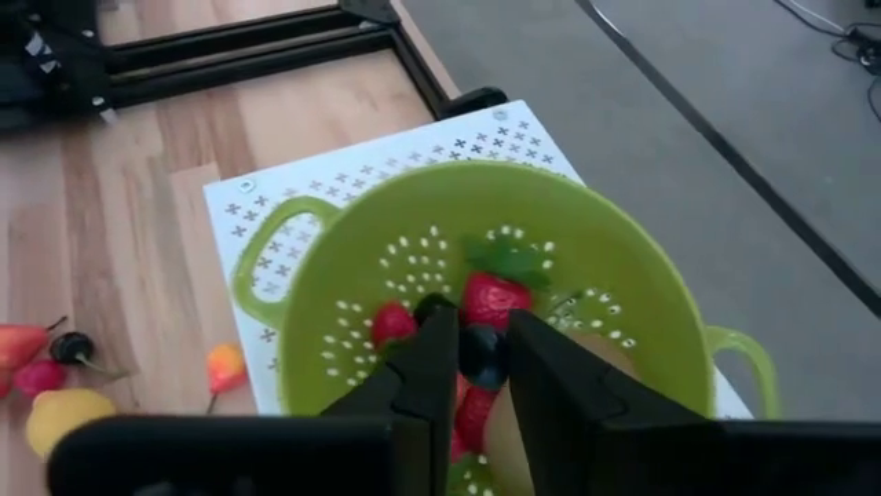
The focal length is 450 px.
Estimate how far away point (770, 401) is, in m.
0.146
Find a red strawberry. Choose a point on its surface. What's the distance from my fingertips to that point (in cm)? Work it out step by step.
Where the fingertips would meet: pixel (486, 326), depth ≈ 10.9 cm
Red strawberry: pixel (493, 295), depth ≈ 20.0 cm
Ahead = object depth − fingertip depth = 20.0 − 10.9 = 9.1 cm
Right of the fingertips ≈ 1.2 cm
Down from the fingertips ≈ 0.2 cm
Total distance = √(ahead² + right² + down²) = √(9.1² + 1.2² + 0.2²) = 9.2 cm
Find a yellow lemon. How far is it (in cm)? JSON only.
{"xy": [65, 408], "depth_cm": 28.6}
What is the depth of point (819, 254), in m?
1.428
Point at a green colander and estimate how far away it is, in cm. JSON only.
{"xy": [387, 255], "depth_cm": 20.1}
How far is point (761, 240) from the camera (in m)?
1.438
